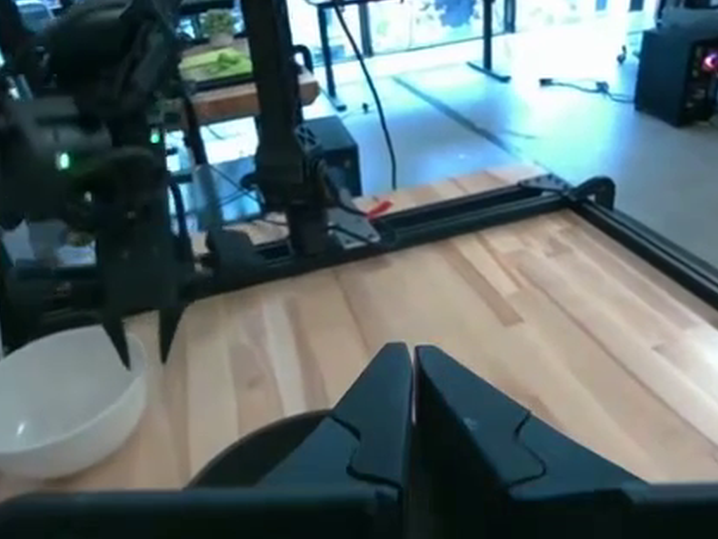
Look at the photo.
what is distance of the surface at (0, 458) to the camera I'd estimate 16.7 inches.
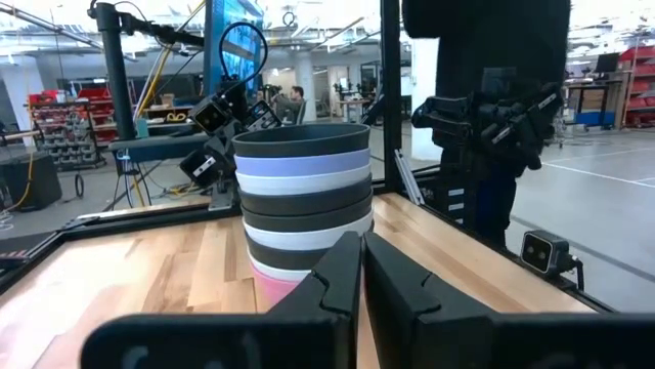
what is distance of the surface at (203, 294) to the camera I'd estimate 14.6 inches.
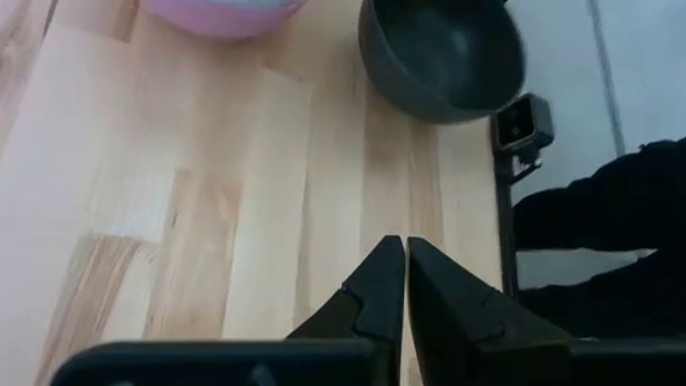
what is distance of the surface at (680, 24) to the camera I'd estimate 99.4 inches.
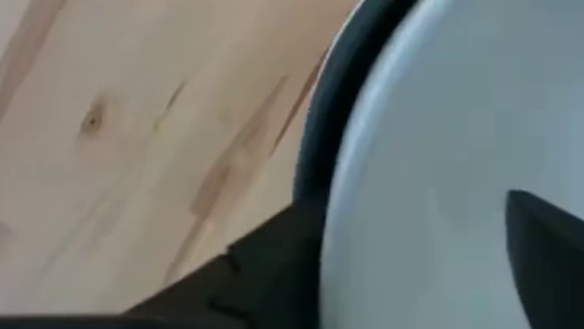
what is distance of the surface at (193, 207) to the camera I'd estimate 11.1 inches.
